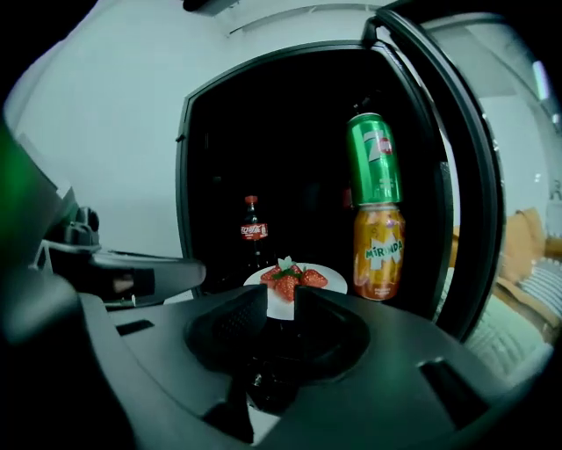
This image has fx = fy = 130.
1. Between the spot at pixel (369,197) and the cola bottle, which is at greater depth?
The cola bottle
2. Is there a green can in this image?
Yes
